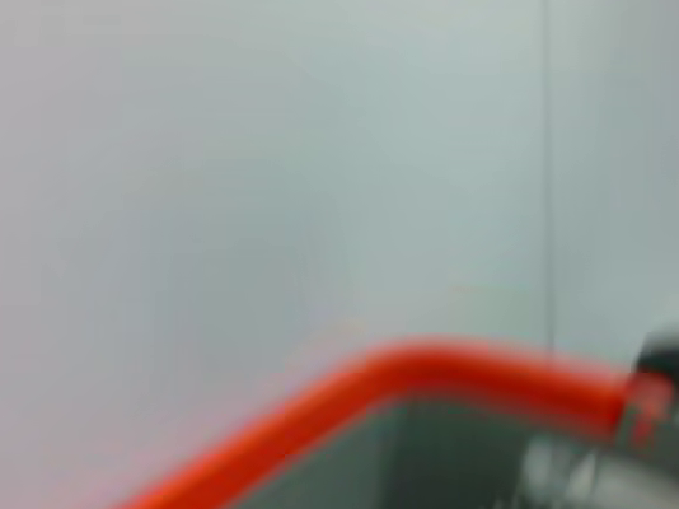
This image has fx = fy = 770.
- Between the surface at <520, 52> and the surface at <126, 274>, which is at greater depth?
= surface at <520, 52>
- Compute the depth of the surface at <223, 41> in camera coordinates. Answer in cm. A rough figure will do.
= 30
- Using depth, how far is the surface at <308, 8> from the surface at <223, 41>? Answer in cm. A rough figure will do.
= 4
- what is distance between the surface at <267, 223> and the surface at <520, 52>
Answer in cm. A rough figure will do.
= 19
